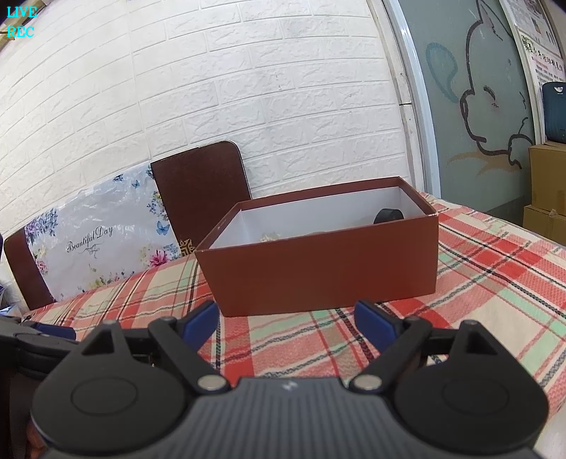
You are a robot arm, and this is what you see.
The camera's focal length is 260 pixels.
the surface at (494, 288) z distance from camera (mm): 234
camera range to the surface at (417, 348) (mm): 69
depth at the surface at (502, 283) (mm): 235
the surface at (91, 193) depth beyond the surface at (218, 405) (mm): 452
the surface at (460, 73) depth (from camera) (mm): 587
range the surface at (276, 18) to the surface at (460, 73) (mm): 599
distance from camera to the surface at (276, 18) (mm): 483
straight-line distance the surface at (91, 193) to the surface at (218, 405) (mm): 670
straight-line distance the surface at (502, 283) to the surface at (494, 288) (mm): 15
